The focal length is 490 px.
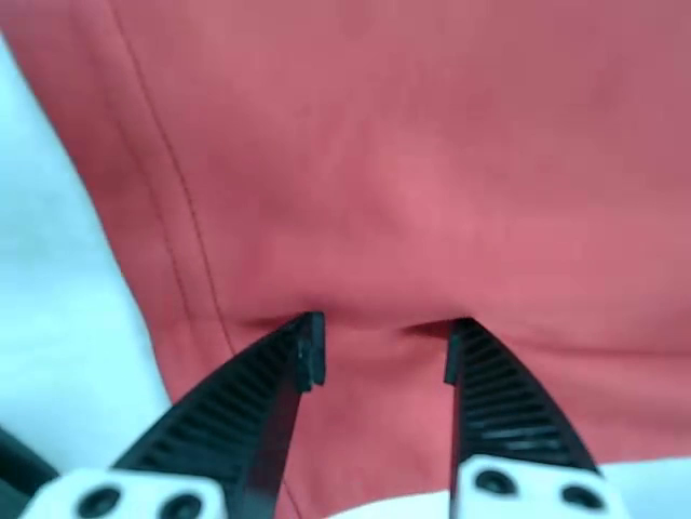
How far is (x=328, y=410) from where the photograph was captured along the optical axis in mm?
149

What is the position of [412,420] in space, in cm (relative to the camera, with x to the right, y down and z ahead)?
(2.1, 5.0, 15.2)

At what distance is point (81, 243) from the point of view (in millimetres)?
119

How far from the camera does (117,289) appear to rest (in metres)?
0.126

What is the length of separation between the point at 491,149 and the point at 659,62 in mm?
37

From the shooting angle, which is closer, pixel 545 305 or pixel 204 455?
pixel 204 455

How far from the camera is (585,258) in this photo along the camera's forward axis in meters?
0.123

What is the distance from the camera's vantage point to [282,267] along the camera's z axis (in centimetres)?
12.1

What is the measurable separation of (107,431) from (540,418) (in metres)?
0.130

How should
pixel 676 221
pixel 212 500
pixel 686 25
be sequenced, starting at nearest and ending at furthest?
pixel 212 500 < pixel 686 25 < pixel 676 221

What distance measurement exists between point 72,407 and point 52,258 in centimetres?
5.3

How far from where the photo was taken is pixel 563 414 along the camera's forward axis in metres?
0.090

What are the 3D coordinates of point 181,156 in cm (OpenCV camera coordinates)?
(-3.6, -2.3, 10.6)

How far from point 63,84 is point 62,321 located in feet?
0.209

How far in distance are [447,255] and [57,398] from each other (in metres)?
0.121

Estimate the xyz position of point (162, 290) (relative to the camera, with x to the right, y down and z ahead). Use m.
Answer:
(-0.046, 0.008, 0.123)

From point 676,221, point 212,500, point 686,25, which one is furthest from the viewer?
point 676,221

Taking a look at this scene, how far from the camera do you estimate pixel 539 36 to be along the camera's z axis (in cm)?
9.7

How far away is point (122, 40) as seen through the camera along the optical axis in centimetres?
9.4

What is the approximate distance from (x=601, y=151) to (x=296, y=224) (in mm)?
72

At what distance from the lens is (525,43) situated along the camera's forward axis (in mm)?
98

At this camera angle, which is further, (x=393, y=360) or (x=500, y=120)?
(x=393, y=360)

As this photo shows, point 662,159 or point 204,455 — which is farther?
point 662,159
